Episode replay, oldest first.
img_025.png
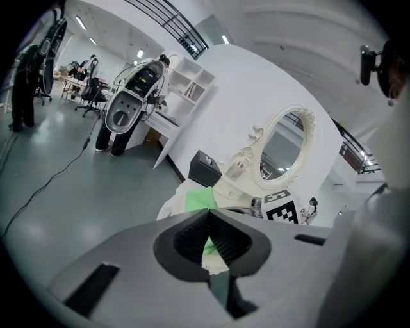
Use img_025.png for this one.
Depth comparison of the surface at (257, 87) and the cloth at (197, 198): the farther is the surface at (257, 87).
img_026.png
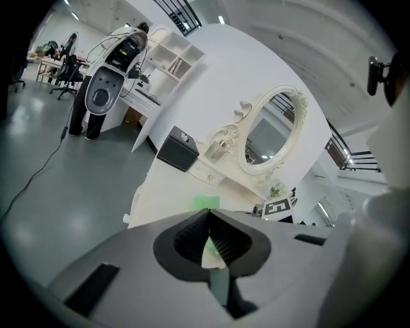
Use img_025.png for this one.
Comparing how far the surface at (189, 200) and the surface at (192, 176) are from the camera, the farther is the surface at (192, 176).
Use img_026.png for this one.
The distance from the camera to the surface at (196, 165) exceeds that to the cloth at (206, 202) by 0.14 metres.
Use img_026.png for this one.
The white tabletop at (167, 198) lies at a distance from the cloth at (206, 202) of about 0.10 metres.
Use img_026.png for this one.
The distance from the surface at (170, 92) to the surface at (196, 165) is 1.51 metres.
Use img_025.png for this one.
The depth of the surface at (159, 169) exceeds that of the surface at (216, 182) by 1.16 metres.
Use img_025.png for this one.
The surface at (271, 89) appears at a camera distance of 1.16 metres.
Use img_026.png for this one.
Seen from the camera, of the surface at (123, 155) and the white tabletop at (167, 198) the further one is the surface at (123, 155).
